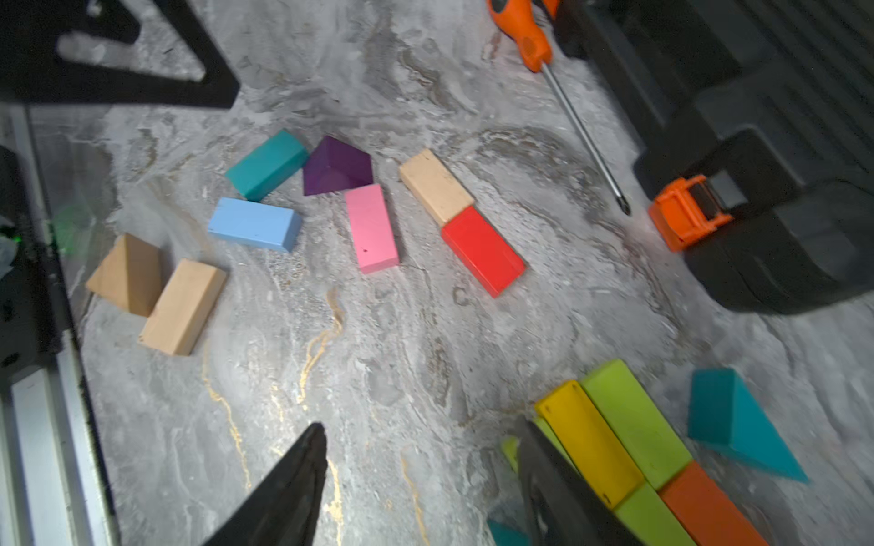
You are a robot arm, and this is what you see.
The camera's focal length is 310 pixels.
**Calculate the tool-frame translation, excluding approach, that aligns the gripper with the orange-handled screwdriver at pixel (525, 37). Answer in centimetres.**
9.0 cm right / 13.7 cm up

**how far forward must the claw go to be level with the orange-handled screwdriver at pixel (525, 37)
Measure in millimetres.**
~270 mm

